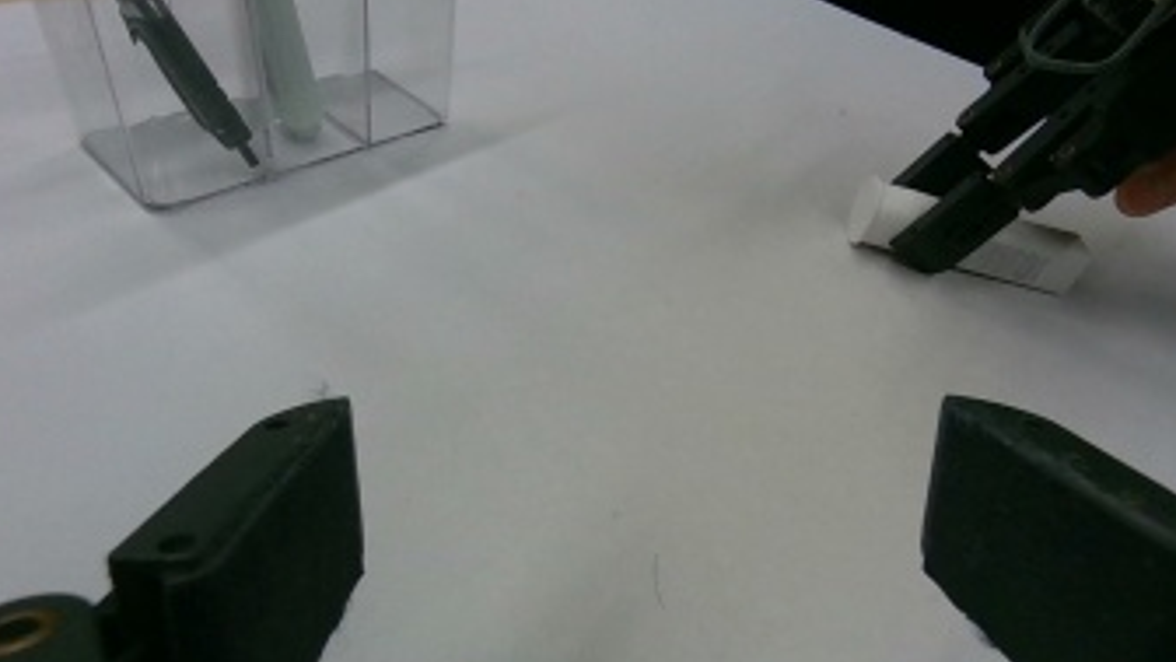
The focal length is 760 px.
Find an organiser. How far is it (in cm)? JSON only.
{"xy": [243, 68], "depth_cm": 23.8}
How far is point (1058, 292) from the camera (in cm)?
30.3
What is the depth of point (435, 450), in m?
0.201
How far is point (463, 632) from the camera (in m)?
0.167
